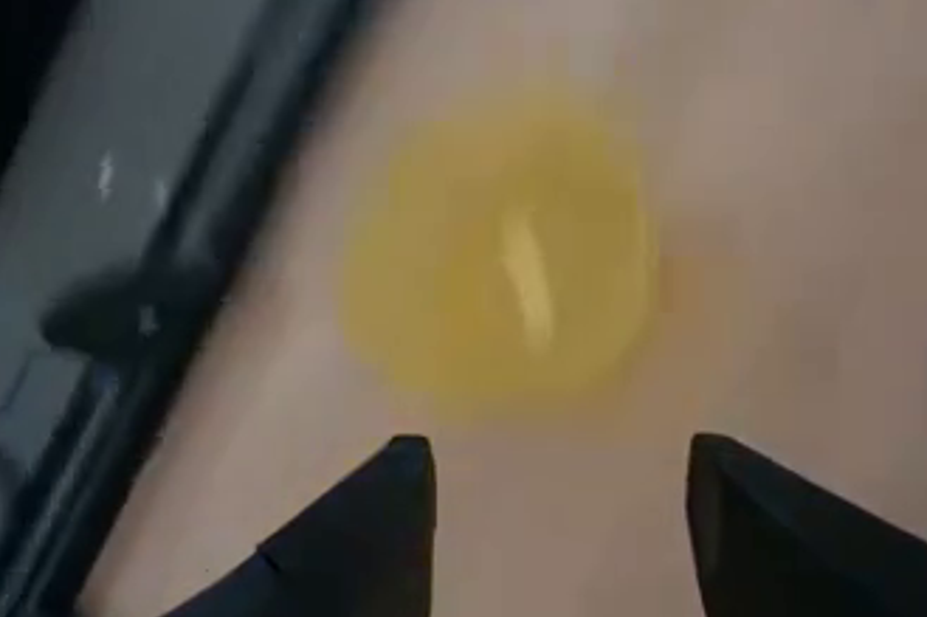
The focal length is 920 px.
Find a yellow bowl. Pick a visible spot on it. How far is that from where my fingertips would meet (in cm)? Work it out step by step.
Where the fingertips would meet: at (570, 481), depth ≈ 11.0 cm
Yellow bowl: at (500, 246), depth ≈ 37.0 cm
Forward = object depth - fingertip depth = 37.0 - 11.0 = 26.0 cm
Right of the fingertips ≈ -0.5 cm
Down from the fingertips ≈ -4.9 cm
Total distance = sqrt(forward^2 + right^2 + down^2) = sqrt(26.0^2 + (-0.5)^2 + (-4.9)^2) = 26.5 cm
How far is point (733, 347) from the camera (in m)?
0.315
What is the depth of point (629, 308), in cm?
33.8
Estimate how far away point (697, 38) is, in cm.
36.1
